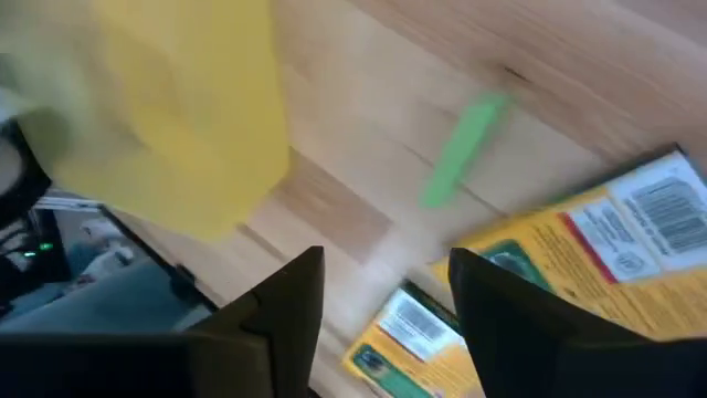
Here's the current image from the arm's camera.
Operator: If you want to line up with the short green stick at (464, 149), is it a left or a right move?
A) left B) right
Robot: B
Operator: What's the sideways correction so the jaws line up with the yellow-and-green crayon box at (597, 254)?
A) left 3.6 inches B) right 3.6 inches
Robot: B
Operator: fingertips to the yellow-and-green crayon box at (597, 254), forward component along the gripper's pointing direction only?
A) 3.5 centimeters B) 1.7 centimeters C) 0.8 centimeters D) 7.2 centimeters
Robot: A
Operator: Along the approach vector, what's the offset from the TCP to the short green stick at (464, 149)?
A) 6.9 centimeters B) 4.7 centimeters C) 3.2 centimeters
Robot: A
